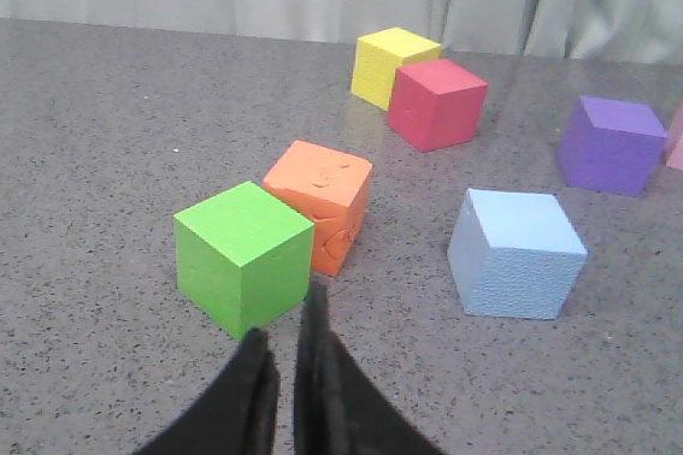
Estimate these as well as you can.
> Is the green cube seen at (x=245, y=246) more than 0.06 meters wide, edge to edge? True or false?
True
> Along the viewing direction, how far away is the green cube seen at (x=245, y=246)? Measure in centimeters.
It's about 33.0 centimeters away.
